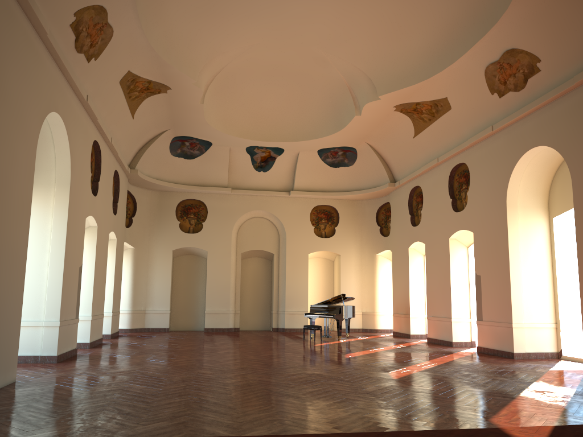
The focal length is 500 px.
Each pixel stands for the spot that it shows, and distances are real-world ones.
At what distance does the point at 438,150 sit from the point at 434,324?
206 inches

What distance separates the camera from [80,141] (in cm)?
1082

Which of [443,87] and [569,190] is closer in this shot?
[569,190]

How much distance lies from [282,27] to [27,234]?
8.41 meters

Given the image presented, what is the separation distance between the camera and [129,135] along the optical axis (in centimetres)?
1522

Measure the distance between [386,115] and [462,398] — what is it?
10.3 meters

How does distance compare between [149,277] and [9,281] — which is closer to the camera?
[9,281]

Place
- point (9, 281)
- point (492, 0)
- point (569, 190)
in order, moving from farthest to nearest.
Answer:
point (569, 190) → point (492, 0) → point (9, 281)

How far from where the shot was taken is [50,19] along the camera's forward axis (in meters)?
8.17

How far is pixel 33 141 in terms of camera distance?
25.9 ft

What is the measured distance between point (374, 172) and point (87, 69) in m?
11.4

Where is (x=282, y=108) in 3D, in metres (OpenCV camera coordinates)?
(-0.31, -3.99, 17.50)

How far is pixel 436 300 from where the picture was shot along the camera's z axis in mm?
15089

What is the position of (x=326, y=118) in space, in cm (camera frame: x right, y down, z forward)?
(119, -358, 1712)

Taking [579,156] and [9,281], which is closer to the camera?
[9,281]

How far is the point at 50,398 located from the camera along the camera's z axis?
6342mm

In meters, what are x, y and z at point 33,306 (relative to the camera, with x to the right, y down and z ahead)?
(-4.97, 1.60, 9.74)

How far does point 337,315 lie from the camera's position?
1559 centimetres

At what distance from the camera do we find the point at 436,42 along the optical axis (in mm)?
12154

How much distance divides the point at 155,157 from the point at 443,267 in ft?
34.0

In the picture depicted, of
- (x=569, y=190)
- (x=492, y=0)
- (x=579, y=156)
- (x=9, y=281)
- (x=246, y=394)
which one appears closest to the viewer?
(x=246, y=394)

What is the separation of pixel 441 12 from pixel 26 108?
8875 mm

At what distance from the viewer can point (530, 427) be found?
5.14 metres
